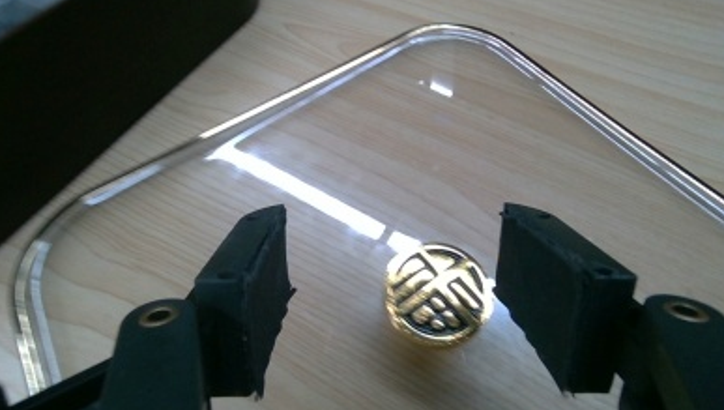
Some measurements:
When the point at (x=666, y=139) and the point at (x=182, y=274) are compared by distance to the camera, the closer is the point at (x=182, y=274).
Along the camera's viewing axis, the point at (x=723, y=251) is 16.1 cm out.
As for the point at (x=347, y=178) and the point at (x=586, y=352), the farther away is the point at (x=347, y=178).
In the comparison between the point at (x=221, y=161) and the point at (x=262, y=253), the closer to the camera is the point at (x=262, y=253).
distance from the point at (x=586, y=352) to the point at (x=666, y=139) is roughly 16.5 cm
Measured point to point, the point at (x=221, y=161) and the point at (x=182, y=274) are 5.6 cm apart.
